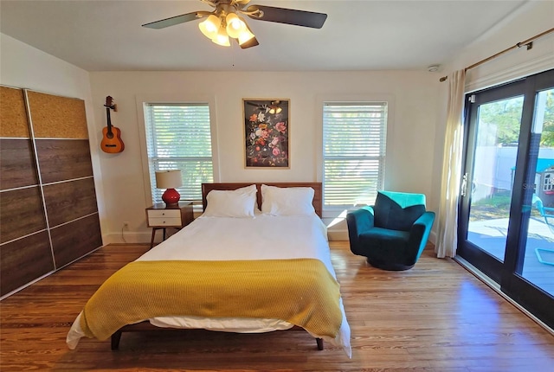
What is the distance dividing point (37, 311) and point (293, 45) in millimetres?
3513

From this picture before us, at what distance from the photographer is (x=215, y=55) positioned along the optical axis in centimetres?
288

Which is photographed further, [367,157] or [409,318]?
[367,157]

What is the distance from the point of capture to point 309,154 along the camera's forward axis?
3600 millimetres

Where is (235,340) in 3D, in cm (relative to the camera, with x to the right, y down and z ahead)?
(-32, 116, 185)

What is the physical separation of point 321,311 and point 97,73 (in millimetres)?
4074

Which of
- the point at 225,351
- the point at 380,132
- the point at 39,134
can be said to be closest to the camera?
the point at 225,351

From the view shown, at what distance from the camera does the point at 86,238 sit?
3381 mm

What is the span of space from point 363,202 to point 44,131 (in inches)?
164

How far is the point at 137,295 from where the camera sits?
161 cm

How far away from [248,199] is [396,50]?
8.02 feet

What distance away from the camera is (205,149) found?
3617 mm

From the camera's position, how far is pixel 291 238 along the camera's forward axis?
91.7 inches

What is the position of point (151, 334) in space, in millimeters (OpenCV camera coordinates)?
(-986, 1170, 1938)

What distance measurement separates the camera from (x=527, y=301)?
209cm

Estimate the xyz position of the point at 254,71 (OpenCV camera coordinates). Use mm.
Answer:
(-306, -1591, 3410)

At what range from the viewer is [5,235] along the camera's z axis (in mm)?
2408

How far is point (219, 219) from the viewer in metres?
3.04

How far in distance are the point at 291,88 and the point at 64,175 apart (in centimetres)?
312

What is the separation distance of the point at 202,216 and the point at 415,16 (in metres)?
3.02

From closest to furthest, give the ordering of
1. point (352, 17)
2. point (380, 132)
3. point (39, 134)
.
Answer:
1. point (352, 17)
2. point (39, 134)
3. point (380, 132)

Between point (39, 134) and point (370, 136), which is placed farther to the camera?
point (370, 136)

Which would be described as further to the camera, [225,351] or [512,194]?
[512,194]
